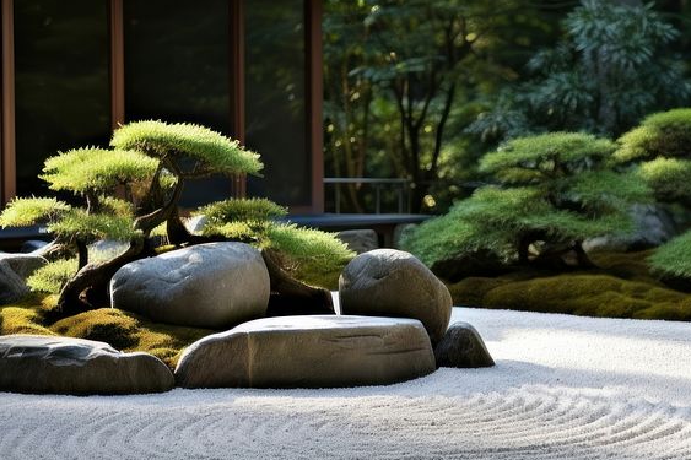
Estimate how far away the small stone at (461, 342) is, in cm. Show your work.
Edges: (435, 359), (494, 360)
Actual span ≈ 26.6 cm
Span in pixels = sqrt((494 - 435)^2 + (360 - 359)^2) = 59 px
Focal length ≈ 1340 px
Depth = focal length * actual span / span in pixels = 1340 * 26.6 / 59 = 604.1 cm
